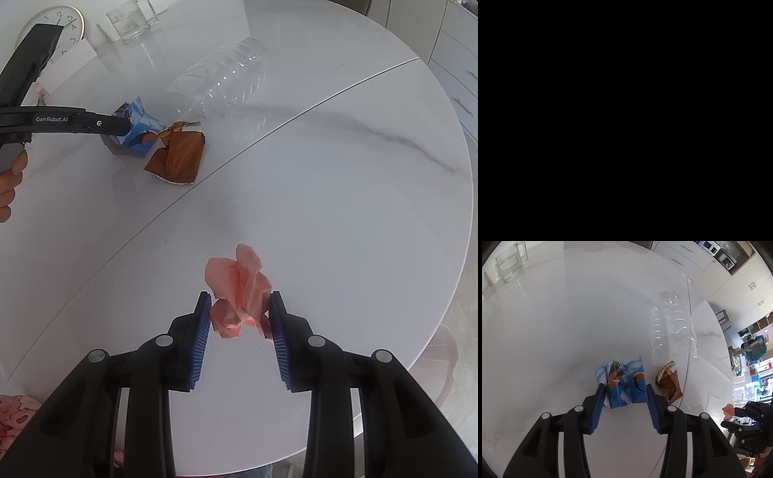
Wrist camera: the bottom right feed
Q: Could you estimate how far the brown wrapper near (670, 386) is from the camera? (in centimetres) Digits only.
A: 15.6
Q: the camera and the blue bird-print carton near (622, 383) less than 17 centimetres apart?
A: Yep
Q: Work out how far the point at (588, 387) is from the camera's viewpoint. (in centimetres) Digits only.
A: 13.8
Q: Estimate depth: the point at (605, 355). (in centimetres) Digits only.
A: 15.6
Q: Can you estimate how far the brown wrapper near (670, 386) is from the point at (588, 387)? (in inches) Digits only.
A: 4.5
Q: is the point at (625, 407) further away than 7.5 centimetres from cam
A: Yep
